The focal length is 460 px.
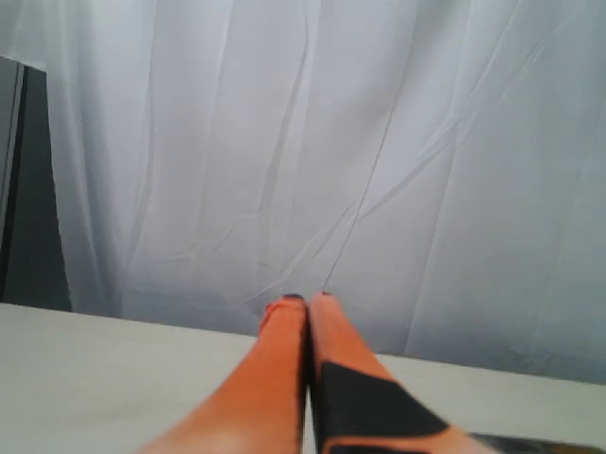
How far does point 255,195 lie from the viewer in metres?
0.762

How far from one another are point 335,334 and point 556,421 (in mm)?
733

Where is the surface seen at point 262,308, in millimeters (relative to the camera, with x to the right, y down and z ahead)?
(-67, 177, 797)

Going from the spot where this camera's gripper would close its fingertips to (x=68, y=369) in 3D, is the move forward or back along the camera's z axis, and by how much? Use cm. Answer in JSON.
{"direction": "forward", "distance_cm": 41.9}

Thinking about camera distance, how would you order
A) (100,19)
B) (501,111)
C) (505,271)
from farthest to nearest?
(505,271) → (501,111) → (100,19)

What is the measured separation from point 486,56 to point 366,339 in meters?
0.516

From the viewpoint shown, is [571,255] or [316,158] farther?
[571,255]

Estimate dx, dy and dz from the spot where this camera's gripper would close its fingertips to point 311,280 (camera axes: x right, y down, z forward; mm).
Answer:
(14, 97, 680)

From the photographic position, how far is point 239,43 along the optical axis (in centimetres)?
70.7

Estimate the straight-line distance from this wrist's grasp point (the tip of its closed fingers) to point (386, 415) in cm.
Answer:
5.4

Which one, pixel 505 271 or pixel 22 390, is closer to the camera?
pixel 22 390

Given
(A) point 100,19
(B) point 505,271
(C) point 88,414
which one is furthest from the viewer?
(B) point 505,271

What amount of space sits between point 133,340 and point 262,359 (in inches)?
24.00

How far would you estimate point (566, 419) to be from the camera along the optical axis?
0.682 meters

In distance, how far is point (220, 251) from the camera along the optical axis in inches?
30.35

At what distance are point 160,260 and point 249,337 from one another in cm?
19.3

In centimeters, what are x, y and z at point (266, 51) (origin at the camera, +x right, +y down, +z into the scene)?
(-5.4, -23.6, 71.5)

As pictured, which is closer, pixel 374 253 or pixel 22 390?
pixel 22 390

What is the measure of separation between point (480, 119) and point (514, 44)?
0.415ft

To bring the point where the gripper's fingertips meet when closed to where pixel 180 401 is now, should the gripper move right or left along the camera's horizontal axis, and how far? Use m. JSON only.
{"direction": "left", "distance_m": 0.138}

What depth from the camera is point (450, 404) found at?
2.142 feet

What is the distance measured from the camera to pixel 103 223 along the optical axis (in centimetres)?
74.5

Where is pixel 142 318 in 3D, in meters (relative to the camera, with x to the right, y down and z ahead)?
(-0.265, 0.188, 0.778)

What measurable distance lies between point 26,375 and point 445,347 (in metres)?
0.660

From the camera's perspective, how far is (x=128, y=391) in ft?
1.719

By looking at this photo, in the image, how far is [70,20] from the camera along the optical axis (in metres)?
0.679

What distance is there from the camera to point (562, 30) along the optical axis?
0.761 m
